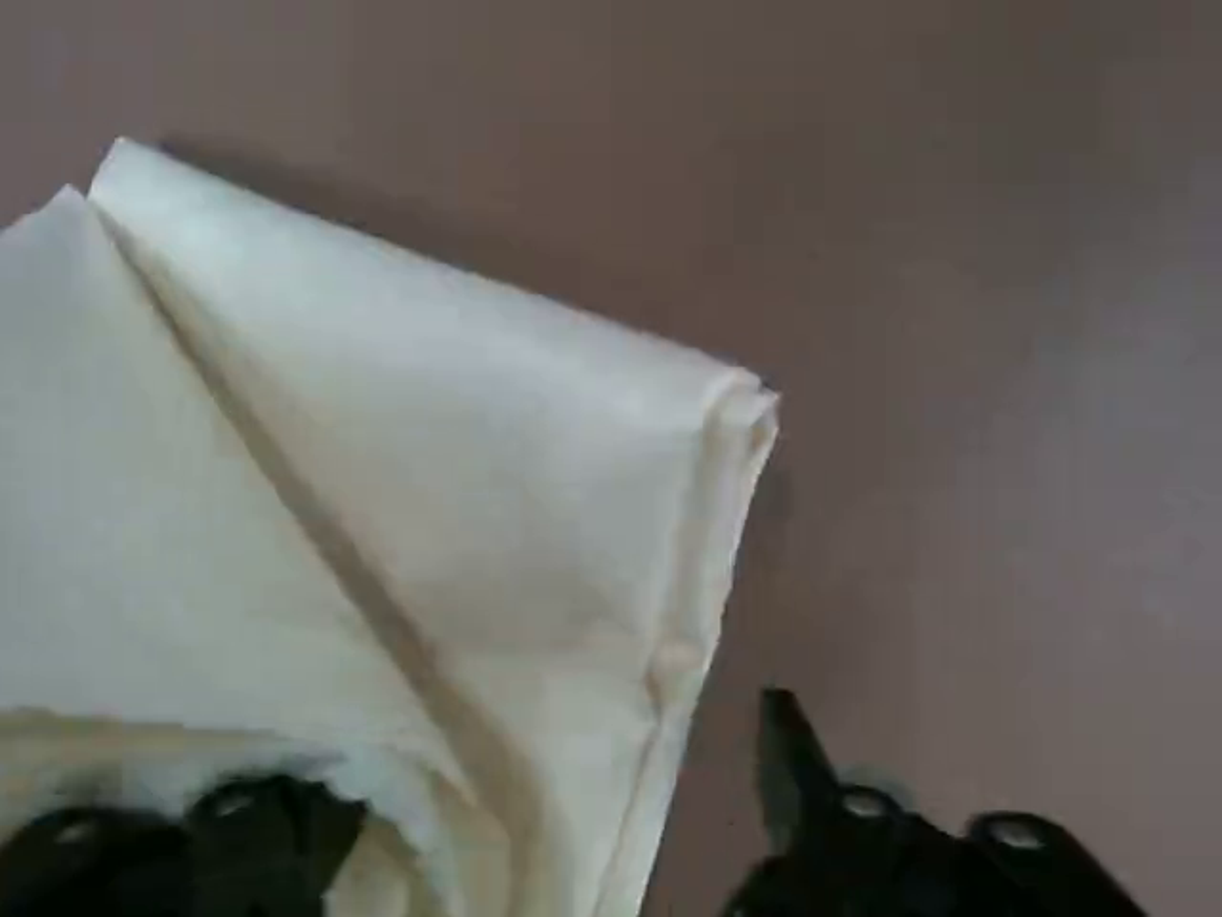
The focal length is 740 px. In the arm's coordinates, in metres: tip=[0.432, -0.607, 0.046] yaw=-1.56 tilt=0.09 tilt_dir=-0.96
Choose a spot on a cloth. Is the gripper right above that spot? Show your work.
Cloth: at (371, 520)
Spot straight below the gripper: (575, 709)
Error right in the picture: about -0.040 m
Error up in the picture: about 0.041 m
Picture right, in the arm's axes = (cos(yaw), sin(yaw)) = (cos(-1.56), sin(-1.56)) = (0.011, -1.000)
Picture up, in the arm's axes = (-sin(yaw), cos(yaw)) = (1.000, 0.011)
Move = error right * picture right + error up * picture up = -0.040 * (0.011, -1.000) + 0.041 * (1.000, 0.011) = (0.041, 0.040) m
Target = tip + move = (0.432, -0.607) + (0.041, 0.040) = (0.473, -0.567) m
Distance to move = sqrt(0.041^2 + 0.040^2) = 0.057 m
Lined up (within 0.02 m)? 0.057 >= 0.02, so no
